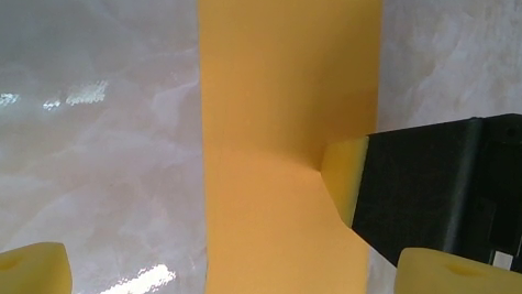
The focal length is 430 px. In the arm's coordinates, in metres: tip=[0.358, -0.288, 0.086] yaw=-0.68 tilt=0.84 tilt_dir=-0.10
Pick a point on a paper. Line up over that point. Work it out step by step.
Paper: at (289, 21)
Where the gripper would land: (91, 203)
Offset right in the image ≈ 0.096 m
Offset up in the image ≈ 0.071 m
Image right, in the arm's axes = (cos(yaw), sin(yaw)) = (cos(-0.68), sin(-0.68)) = (0.778, -0.629)
Image up, in the arm's axes = (-sin(yaw), cos(yaw)) = (0.629, 0.778)
Move = offset right × image right + offset up × image up = 0.096 × (0.778, -0.629) + 0.071 × (0.629, 0.778) = (0.119, -0.005) m
Target = tip + move = (0.358, -0.288) + (0.119, -0.005) = (0.477, -0.293) m
Distance to move = √(0.119² + (-0.005)²) = 0.119 m
Lined up before moving (within 0.02 m)? 0.119 ≥ 0.02, so no
